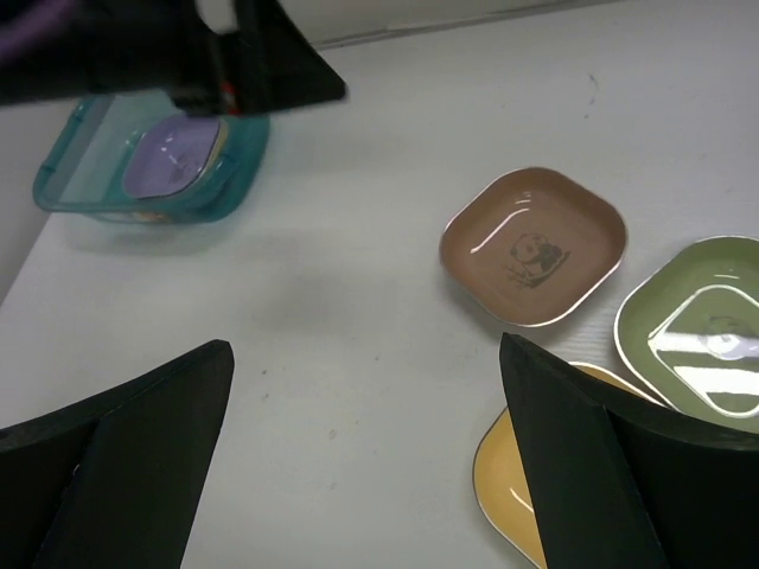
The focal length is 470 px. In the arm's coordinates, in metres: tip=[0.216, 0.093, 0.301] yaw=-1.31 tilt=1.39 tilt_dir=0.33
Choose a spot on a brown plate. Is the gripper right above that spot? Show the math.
Brown plate: pixel (536, 242)
Spot straight below the gripper: (496, 464)
Gap right in the picture ≈ 0.061 m
Gap up in the picture ≈ 0.198 m
Picture right, in the arm's axes = (cos(yaw), sin(yaw)) = (cos(-1.31), sin(-1.31)) = (0.258, -0.966)
Picture up, in the arm's axes = (-sin(yaw), cos(yaw)) = (0.966, 0.258)
Move = gap right × picture right + gap up × picture up = 0.061 × (0.258, -0.966) + 0.198 × (0.966, 0.258) = (0.207, -0.008) m
New position = tip + move = (0.216, 0.093) + (0.207, -0.008) = (0.423, 0.085) m
Distance to move = √(0.207² + (-0.008)²) = 0.207 m
Lined up (within 0.02 m)? 0.207 ≥ 0.02, so no
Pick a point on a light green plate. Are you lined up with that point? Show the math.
Light green plate: pixel (686, 328)
Spot straight below the gripper: (496, 464)
Gap right in the picture ≈ 0.159 m
Gap up in the picture ≈ 0.092 m
Picture right, in the arm's axes = (cos(yaw), sin(yaw)) = (cos(-1.31), sin(-1.31)) = (0.258, -0.966)
Picture up, in the arm's axes = (-sin(yaw), cos(yaw)) = (0.966, 0.258)
Move = gap right × picture right + gap up × picture up = 0.159 × (0.258, -0.966) + 0.092 × (0.966, 0.258) = (0.130, -0.130) m
New position = tip + move = (0.216, 0.093) + (0.130, -0.130) = (0.346, -0.037) m
Distance to move = √(0.130² + (-0.130)²) = 0.184 m
Lined up (within 0.02 m)? 0.184 ≥ 0.02, so no
